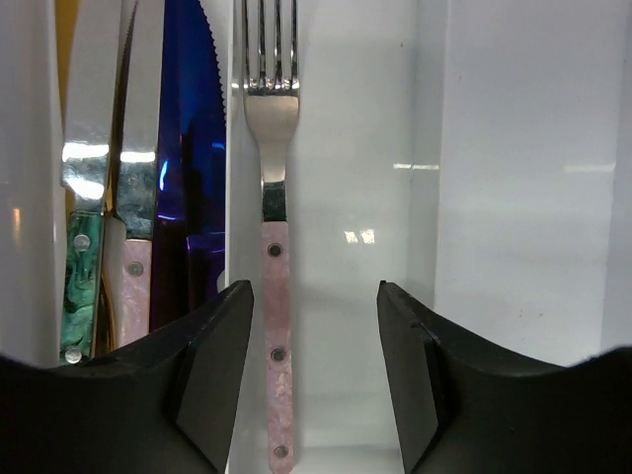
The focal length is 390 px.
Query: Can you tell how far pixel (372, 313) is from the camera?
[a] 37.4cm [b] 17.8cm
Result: b
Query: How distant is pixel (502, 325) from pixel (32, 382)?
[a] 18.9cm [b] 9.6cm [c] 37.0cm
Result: a
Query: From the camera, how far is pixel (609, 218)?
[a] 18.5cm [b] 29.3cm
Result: a
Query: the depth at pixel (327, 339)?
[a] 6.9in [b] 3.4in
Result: a
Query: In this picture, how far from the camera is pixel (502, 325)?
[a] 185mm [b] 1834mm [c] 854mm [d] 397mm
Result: a
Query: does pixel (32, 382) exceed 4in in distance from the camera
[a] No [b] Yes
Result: a
